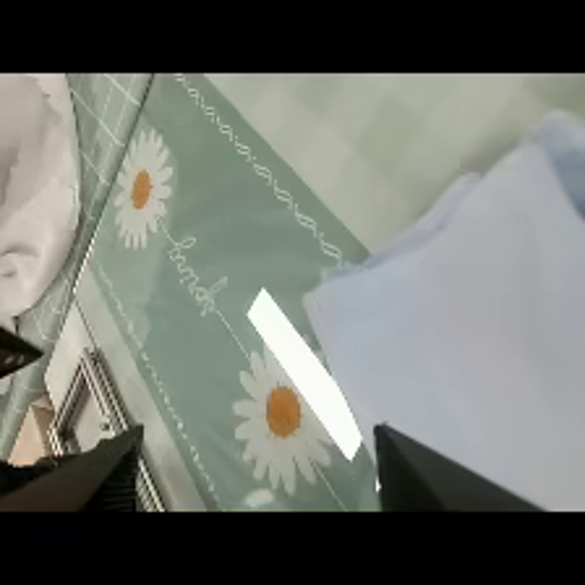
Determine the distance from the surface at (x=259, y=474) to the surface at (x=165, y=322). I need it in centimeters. 19.8 cm or so.
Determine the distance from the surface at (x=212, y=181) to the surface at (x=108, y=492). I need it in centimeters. 41.8 cm or so.
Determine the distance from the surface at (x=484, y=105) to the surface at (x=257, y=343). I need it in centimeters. 24.1 cm or so.
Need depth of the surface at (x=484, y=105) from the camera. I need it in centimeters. Roughly 32.8 cm.
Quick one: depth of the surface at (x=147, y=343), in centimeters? Looks like 63.8 cm.
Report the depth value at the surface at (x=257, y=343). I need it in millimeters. The depth is 485 mm.
